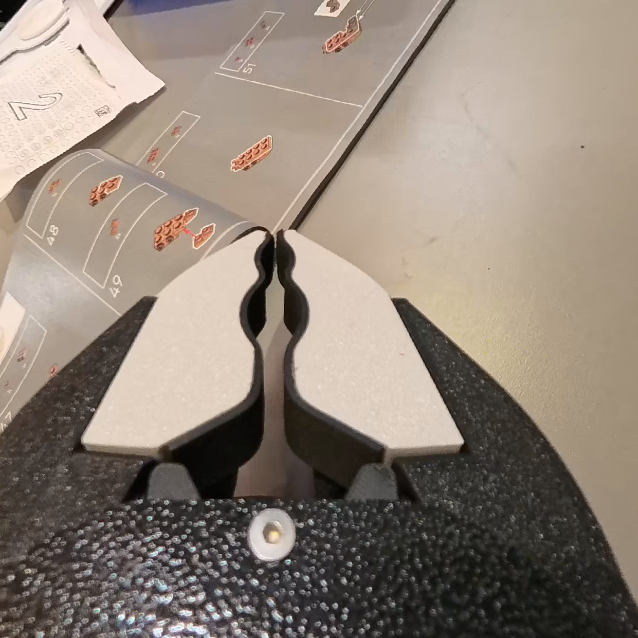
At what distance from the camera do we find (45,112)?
263 mm

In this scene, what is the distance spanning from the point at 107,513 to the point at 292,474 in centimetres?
10.6

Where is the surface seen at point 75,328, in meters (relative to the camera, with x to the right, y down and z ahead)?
(-0.118, 0.004, 0.179)

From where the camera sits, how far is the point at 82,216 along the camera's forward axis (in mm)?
174

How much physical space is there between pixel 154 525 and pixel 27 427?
3.1 cm

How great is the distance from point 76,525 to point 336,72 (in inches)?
9.11

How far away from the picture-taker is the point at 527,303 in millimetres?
150

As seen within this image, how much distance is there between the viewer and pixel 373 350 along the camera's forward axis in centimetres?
8.4

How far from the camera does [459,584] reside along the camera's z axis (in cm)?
5.1

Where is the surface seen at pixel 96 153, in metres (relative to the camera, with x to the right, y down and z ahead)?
(-0.125, -0.093, 0.196)

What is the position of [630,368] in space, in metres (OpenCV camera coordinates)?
(0.096, 0.013, 0.137)

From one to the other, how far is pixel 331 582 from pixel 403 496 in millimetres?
19

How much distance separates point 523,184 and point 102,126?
0.272 meters

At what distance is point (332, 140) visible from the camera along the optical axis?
0.632 feet

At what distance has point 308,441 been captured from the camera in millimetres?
75

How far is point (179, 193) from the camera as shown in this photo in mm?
173

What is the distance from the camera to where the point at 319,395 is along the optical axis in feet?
0.243
